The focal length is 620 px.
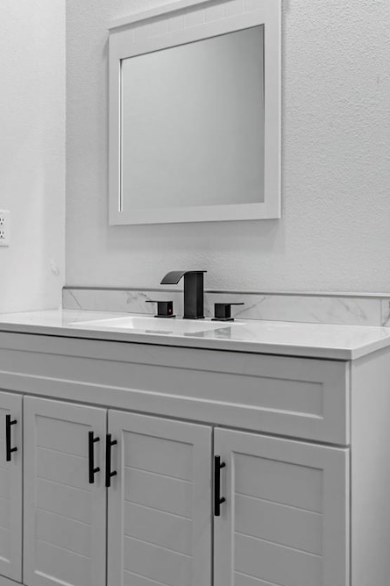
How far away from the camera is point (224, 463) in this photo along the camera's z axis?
52.1 inches

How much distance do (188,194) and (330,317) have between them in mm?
578

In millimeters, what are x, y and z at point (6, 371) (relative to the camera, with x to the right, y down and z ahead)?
(-519, 216, 1708)

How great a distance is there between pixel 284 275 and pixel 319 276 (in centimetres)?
10

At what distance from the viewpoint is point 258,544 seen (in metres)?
1.29

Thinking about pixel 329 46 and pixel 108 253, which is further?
pixel 108 253

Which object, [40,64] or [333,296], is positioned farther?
[40,64]

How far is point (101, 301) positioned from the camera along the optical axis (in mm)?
2108

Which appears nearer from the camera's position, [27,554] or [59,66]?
[27,554]

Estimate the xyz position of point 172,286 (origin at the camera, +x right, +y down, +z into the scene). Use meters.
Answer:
(-0.07, -0.02, 1.96)

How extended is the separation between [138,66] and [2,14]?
1.50 feet

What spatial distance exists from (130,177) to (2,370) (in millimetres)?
746

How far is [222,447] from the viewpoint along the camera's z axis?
1.33 meters

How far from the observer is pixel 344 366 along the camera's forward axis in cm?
117

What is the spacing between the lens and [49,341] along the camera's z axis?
1.61 m

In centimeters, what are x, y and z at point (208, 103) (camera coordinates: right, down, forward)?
(4, -57, 186)

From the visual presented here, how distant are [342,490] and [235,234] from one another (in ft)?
2.83

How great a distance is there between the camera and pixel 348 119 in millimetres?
1633

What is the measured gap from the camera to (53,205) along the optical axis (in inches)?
85.0

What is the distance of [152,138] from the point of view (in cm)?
198

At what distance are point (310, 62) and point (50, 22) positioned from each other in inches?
38.4
